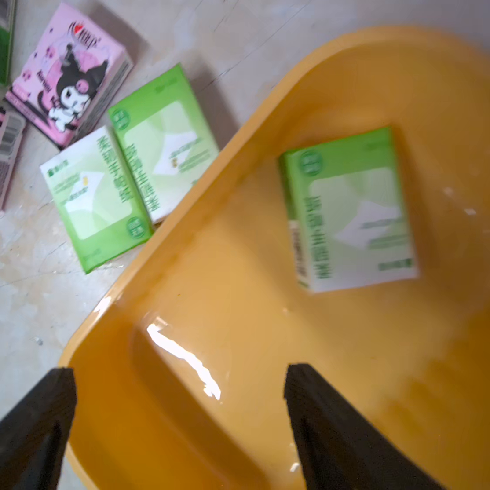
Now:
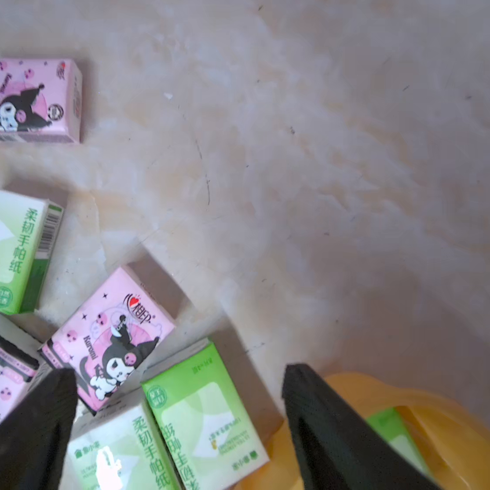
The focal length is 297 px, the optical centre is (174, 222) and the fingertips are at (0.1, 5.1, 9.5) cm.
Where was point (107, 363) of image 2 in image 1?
[61, 93]
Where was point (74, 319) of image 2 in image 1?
[28, 61]
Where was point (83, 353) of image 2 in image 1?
[39, 88]
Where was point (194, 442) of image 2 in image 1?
[154, 160]
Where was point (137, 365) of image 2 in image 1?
[91, 94]
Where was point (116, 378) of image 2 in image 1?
[72, 108]
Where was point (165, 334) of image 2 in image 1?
[113, 57]
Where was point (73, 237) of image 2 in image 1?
[31, 9]
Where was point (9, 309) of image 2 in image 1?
out of view
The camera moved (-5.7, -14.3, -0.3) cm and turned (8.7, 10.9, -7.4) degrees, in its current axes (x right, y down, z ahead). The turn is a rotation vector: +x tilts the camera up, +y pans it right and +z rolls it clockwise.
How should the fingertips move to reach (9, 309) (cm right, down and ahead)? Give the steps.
Same point in image 1: out of view, so can't triangulate
Estimated depth ≈ 19.3 cm
Right of the camera ≈ -10.8 cm
Down from the camera ≈ 5.3 cm
From the fingertips = (right, down, depth) − fingertips = (-10.8, 5.3, 19.3) − (0.1, 5.1, 9.5) = (-10.9, 0.2, 9.8) cm
Between the fingers? no
